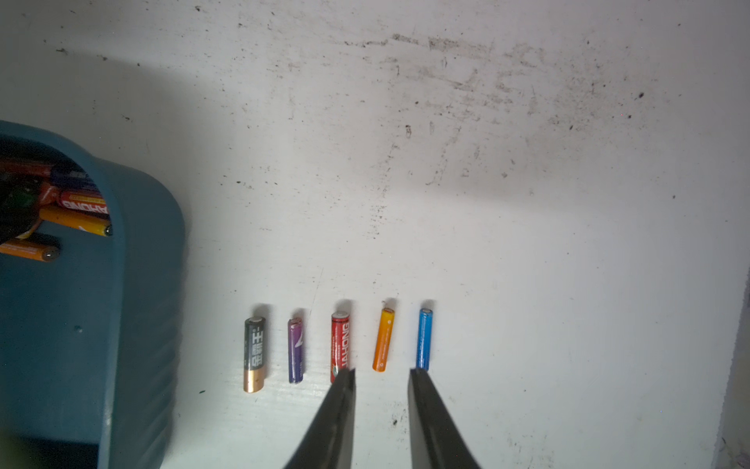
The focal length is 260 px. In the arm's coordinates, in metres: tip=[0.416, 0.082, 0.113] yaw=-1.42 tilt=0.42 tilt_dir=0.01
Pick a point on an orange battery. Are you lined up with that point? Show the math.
Orange battery: pixel (386, 316)
Where the gripper would land: (368, 296)
Gap right in the image: about 0.013 m
Gap up in the image: about -0.011 m
Image right, in the arm's axes = (cos(yaw), sin(yaw)) = (cos(-1.42), sin(-1.42)) = (0.150, -0.989)
Image up, in the arm's axes = (-sin(yaw), cos(yaw)) = (0.989, 0.150)
Move = gap right * image right + gap up * image up = 0.013 * (0.150, -0.989) + (-0.011) * (0.989, 0.150) = (-0.009, -0.015) m
Goal = tip + move = (0.416, 0.082) + (-0.009, -0.015) = (0.407, 0.067) m
Length of the move = sqrt((-0.009)^2 + (-0.015)^2) = 0.017 m
Lined up (within 0.02 m)? 0.017 < 0.02, so yes
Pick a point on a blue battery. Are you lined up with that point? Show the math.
Blue battery: pixel (425, 313)
Where the gripper would land: (368, 296)
Gap right in the image: about 0.043 m
Gap up in the image: about -0.011 m
Image right, in the arm's axes = (cos(yaw), sin(yaw)) = (cos(-1.42), sin(-1.42)) = (0.150, -0.989)
Image up, in the arm's axes = (-sin(yaw), cos(yaw)) = (0.989, 0.150)
Move = gap right * image right + gap up * image up = 0.043 * (0.150, -0.989) + (-0.011) * (0.989, 0.150) = (-0.004, -0.044) m
Goal = tip + move = (0.416, 0.082) + (-0.004, -0.044) = (0.412, 0.038) m
Length of the move = sqrt((-0.004)^2 + (-0.044)^2) = 0.044 m
Lined up (within 0.02 m)? 0.044 >= 0.02, so no
